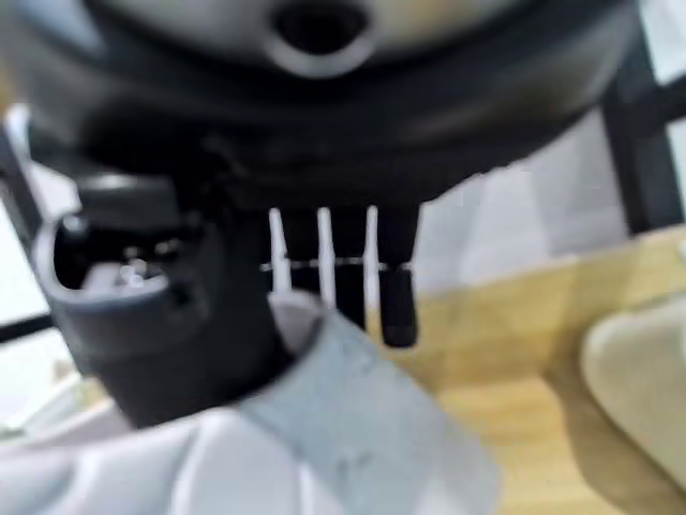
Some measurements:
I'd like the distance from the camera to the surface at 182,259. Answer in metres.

0.057 m

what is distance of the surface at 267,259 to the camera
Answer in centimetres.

12.5 cm

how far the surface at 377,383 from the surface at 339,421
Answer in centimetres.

1.7 cm

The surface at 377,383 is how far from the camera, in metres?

0.091 m

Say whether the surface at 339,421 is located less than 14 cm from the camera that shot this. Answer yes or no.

Yes

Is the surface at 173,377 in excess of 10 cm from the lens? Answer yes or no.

No

